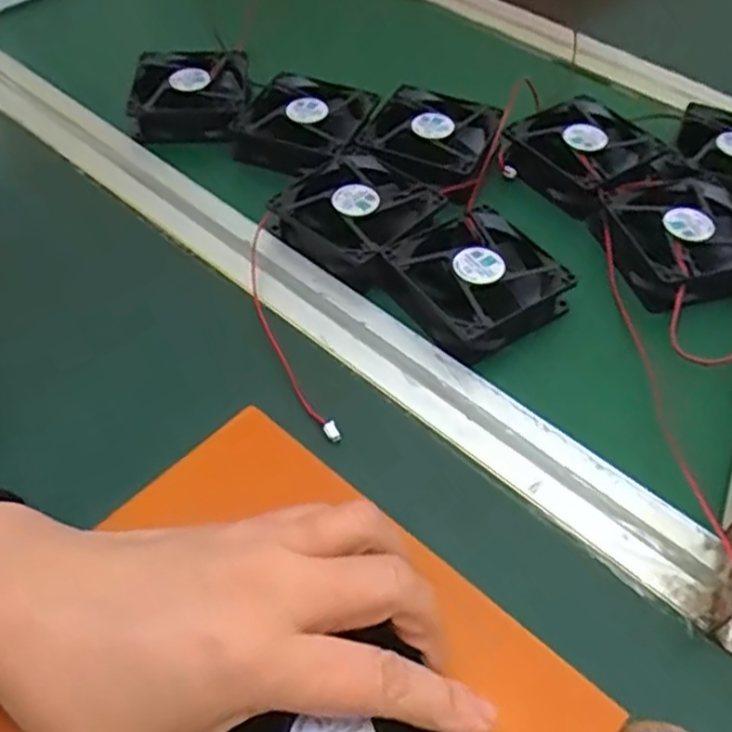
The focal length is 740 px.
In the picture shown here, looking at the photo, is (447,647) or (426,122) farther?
(426,122)

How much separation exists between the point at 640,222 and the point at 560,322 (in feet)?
0.27

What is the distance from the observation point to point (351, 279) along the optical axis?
0.43m

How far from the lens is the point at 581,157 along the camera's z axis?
47.6 centimetres

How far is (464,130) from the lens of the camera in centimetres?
49.6

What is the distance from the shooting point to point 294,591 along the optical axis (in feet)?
0.75

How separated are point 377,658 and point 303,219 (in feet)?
0.96

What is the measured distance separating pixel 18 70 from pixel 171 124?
0.534ft

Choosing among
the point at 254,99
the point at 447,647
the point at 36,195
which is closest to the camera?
the point at 447,647

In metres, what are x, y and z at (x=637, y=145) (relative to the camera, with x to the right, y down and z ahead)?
(0.180, -0.146, 0.489)

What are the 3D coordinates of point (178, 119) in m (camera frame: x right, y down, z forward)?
(-0.130, -0.172, 0.515)

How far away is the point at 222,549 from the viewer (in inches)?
9.17

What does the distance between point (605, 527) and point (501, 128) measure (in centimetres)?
27.8

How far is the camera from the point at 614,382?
422mm

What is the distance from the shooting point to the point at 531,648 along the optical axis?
265 mm

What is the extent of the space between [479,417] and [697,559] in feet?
0.38

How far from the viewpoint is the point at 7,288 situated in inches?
32.65

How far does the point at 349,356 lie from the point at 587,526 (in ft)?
0.47

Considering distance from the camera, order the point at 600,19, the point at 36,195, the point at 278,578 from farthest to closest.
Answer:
the point at 600,19 > the point at 36,195 > the point at 278,578

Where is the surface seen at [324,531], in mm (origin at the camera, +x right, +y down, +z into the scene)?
(-14, 55, 244)

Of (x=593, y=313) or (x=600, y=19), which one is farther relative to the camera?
(x=600, y=19)

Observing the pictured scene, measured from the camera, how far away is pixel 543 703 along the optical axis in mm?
263

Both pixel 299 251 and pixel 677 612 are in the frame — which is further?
pixel 299 251
